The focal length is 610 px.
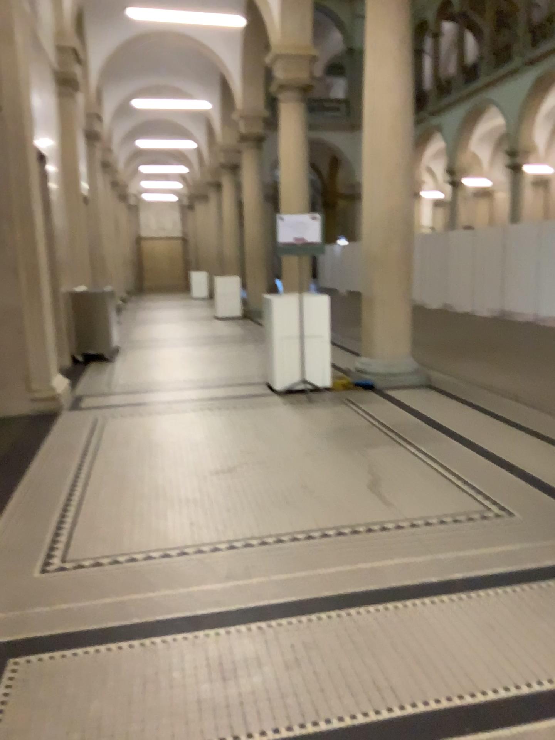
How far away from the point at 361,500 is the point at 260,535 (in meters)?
0.69

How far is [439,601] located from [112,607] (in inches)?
52.4

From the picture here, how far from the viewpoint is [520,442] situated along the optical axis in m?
4.36

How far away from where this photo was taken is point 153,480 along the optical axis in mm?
3875

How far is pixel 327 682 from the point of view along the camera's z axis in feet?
6.59

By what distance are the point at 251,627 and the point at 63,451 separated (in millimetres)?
2667

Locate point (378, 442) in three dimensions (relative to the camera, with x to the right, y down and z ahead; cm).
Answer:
(74, 55, 448)

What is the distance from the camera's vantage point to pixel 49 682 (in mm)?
2055

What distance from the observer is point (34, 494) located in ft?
12.2

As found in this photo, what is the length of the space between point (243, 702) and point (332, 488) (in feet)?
5.89

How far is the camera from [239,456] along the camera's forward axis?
4.26m

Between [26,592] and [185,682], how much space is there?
0.97 meters

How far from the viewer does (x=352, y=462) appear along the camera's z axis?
4.08 metres

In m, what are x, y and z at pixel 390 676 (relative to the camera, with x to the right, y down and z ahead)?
(0.37, 1.03, 2.02)

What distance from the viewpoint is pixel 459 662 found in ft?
6.84

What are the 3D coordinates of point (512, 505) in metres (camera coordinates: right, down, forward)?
(1.28, 0.76, 3.33)

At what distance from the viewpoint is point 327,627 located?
2307 mm
